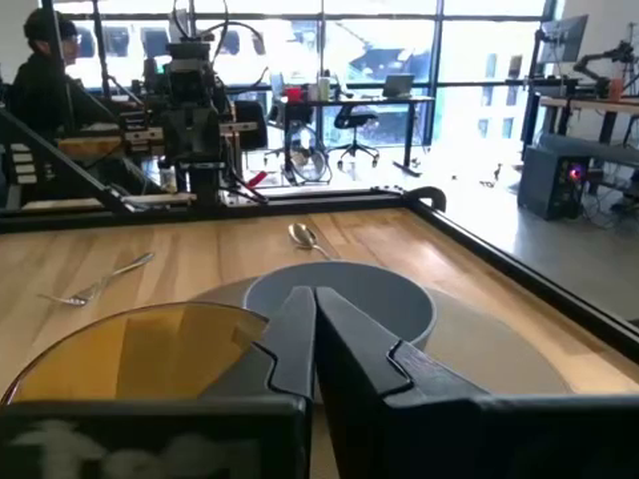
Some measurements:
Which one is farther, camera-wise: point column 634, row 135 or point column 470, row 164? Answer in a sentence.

Seen from the camera, of point column 634, row 135 and point column 470, row 164 the further one is point column 470, row 164.

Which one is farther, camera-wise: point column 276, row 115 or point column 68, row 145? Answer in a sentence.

Seen from the camera, of point column 276, row 115 and point column 68, row 145 the further one is point column 276, row 115.

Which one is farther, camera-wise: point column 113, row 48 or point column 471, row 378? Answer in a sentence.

Seen from the camera, of point column 113, row 48 and point column 471, row 378 the further one is point column 113, row 48.

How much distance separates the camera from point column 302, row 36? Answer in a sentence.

The estimated depth of point column 302, row 36 from the camera is 4.47 m.

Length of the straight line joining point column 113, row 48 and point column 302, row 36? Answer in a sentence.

distance from point column 113, row 48 to point column 302, row 36 is roughly 1.88 m

